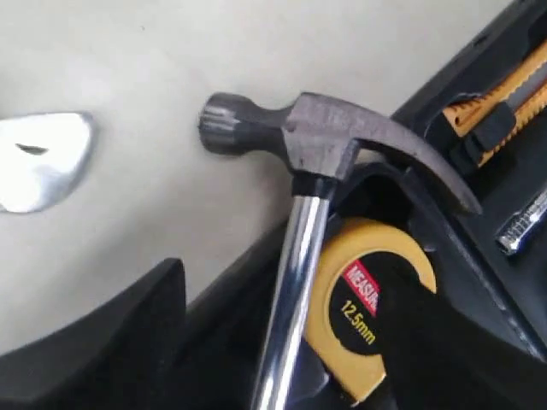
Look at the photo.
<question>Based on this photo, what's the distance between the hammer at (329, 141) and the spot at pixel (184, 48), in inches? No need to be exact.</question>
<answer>Best guess: 3 inches.</answer>
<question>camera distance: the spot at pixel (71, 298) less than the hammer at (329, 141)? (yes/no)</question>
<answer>no</answer>
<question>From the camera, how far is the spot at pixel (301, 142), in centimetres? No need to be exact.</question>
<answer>About 13 centimetres from the camera.</answer>
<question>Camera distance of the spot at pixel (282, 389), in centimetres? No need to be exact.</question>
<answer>Approximately 13 centimetres.</answer>
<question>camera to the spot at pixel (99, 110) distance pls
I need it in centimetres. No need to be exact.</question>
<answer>I'd estimate 16 centimetres.</answer>
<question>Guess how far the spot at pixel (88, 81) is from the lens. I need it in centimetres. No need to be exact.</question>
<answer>About 15 centimetres.</answer>
